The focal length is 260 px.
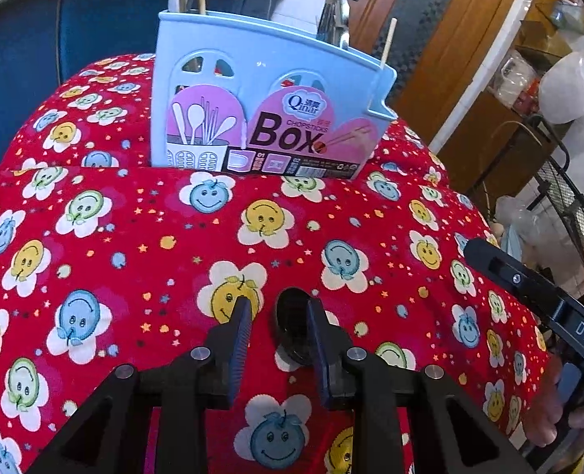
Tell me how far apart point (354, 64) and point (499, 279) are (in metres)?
0.158

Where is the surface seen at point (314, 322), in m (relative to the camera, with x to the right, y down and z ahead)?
(0.009, 0.033, 0.096)

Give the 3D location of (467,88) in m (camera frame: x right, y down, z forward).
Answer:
(0.990, -0.831, 1.002)

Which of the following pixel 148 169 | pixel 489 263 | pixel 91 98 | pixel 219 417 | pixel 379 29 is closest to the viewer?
pixel 219 417

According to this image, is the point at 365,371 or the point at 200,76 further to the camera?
the point at 200,76

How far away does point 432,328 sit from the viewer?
15.1 cm

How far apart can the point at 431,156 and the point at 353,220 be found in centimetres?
26.2

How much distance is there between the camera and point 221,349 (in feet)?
0.258

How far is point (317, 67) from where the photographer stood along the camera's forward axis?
132 millimetres

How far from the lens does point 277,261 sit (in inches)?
5.82

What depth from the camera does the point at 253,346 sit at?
0.115 metres

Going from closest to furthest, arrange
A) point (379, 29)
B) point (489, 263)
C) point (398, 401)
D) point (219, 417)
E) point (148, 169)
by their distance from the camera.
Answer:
point (398, 401) → point (219, 417) → point (489, 263) → point (148, 169) → point (379, 29)

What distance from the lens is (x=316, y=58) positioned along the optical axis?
0.126 m

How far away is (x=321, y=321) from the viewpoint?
0.097m

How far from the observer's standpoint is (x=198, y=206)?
6.04 inches

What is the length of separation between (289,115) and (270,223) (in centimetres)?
7.3

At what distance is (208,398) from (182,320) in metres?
0.058

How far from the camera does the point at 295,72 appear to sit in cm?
13.2

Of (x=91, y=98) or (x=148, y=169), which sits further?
(x=91, y=98)

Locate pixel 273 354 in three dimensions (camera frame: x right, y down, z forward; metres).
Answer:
(-0.009, 0.057, 0.115)

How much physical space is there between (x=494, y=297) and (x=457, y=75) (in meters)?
1.422

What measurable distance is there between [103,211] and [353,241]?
168 mm

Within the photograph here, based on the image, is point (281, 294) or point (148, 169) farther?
point (148, 169)
